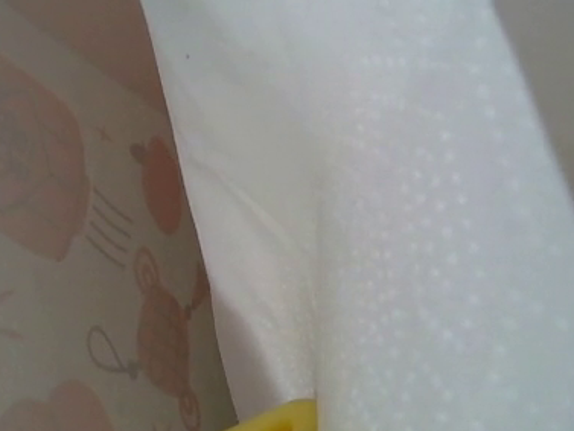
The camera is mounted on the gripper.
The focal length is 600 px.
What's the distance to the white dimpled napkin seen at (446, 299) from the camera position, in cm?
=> 5.5
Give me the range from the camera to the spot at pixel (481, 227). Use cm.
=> 5.5
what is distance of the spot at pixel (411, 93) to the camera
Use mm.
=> 61
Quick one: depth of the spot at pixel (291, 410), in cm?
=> 8.5
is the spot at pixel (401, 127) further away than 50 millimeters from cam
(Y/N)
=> Y
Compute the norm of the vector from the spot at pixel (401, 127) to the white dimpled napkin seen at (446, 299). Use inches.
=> 0.7
